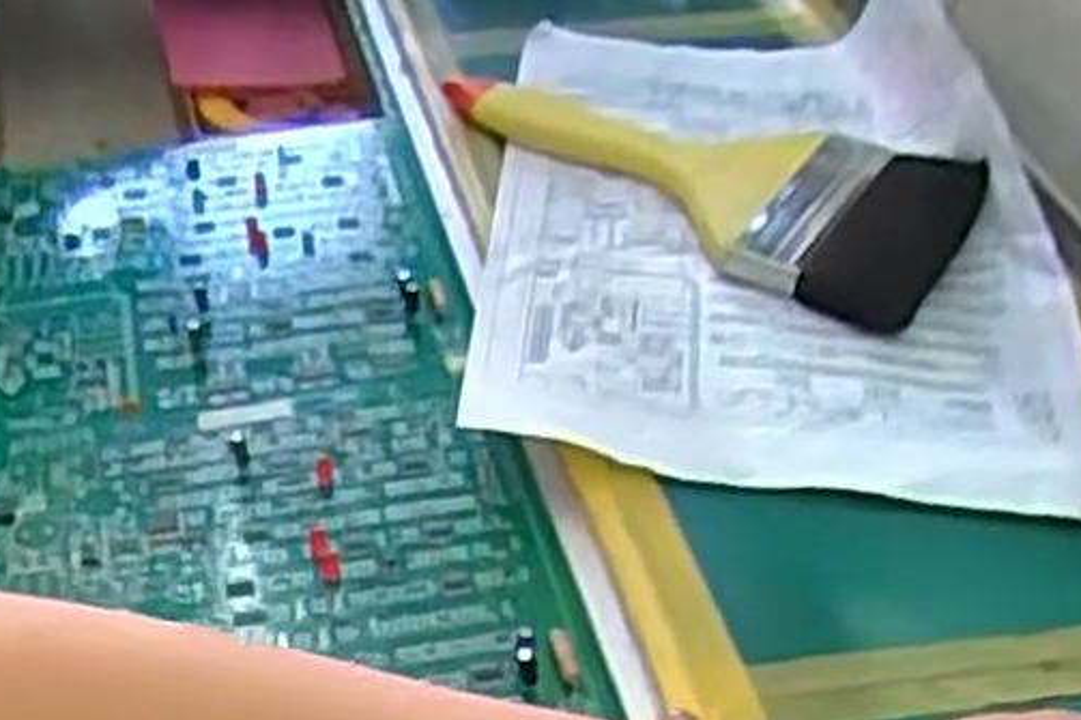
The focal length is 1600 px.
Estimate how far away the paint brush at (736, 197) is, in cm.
60.8
